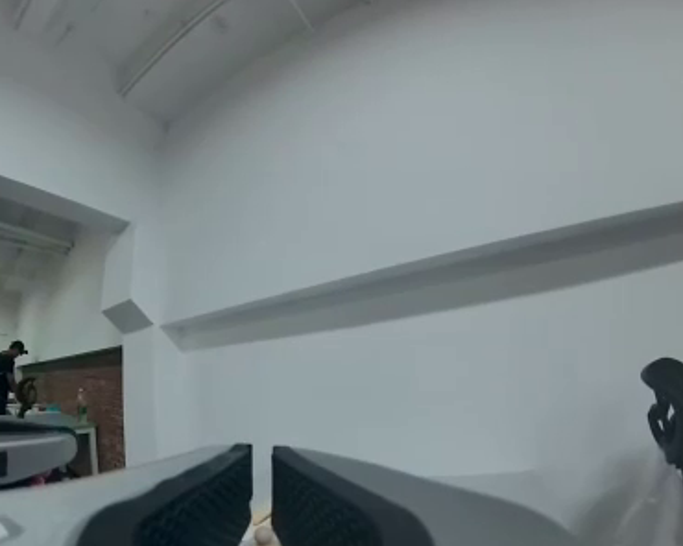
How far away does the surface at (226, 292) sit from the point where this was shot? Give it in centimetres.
110
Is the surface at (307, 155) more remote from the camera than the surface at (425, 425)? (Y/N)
Y
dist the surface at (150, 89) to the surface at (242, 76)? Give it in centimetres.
65
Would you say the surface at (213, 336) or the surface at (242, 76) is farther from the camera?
surface at (242, 76)
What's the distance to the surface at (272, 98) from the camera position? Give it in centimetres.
132
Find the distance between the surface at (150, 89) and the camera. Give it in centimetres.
144
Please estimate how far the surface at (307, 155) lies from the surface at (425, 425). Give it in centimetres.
109
